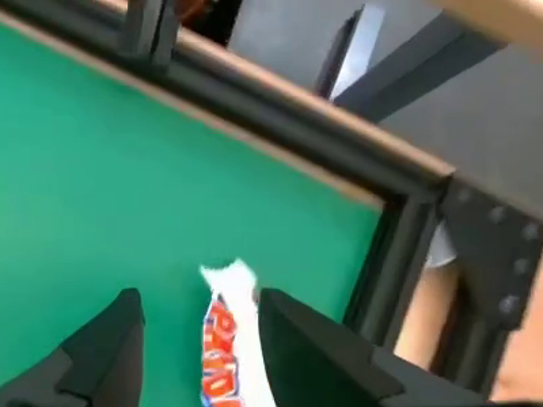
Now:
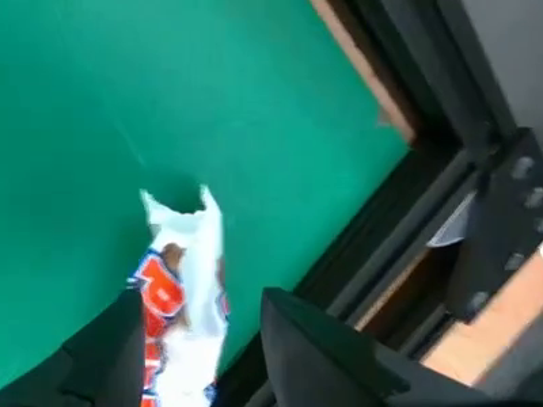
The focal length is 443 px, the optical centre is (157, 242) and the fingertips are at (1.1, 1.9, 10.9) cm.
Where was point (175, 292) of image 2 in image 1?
[232, 318]
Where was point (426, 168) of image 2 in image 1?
[393, 216]
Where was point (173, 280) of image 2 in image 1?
[228, 311]
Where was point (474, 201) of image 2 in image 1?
[444, 227]
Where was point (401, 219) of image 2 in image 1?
[391, 252]
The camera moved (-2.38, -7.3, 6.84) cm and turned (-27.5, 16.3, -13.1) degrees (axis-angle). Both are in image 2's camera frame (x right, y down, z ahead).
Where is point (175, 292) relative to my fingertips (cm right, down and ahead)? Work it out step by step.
Same point in image 1: (232, 318)
Lens distortion: small
Without the rotation = (232, 318) rotated by (27.5, -16.3, 13.1) degrees = (110, 101)
Parallax in y = 101 - 292 = -191 px
Pixels from centre = 101 - 242 = -141 px
Depth = (focal length * move down - pixels from centre * move ahead) / parallax = (443 * (-7.3) - (-141) * 6.84) / (-191) = (-3233.9 - (-964.44)) / (-191) = -2269.46 / (-191) = 11.9 cm
Right of the camera = (x - centre x) * depth / focal length = (175 - 157) * 11.9 / 443 = 0.5 cm
Down from the camera = (y - centre y) * depth / focal length = (292 - 242) * 11.9 / 443 = 1.3 cm
Offset = (right, down, depth) - fingertips = (0.5, 1.3, 11.9) - (1.1, 1.9, 10.9) = (-0.6, -0.6, 1.0) cm
Between the fingers? maybe
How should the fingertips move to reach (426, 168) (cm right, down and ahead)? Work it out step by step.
Same point in image 1: (393, 216)
Lens distortion: small
Without the rotation = (393, 216) rotated by (27.5, -16.3, 13.1) degrees = (291, 40)
Parallax in x = 291 - 426 = -135 px
Pixels from centre = 291 - 157 = 134 px
Depth = (focal length * move right - pixels from centre * move ahead) / parallax = (443 * (-2.38) - 134 * 6.84) / (-135) = (-1054.34 - 916.56) / (-135) = -1970.9 / (-135) = 14.6 cm
Right of the camera = (x - centre x) * depth / focal length = (426 - 157) * 14.6 / 443 = 8.9 cm
Down from the camera = (y - centre y) * depth / focal length = (168 - 242) * 14.6 / 443 = -2.4 cm
Offset = (right, down, depth) - fingertips = (8.9, -2.4, 14.6) - (1.1, 1.9, 10.9) = (7.8, -4.3, 3.7) cm
Between the fingers? no
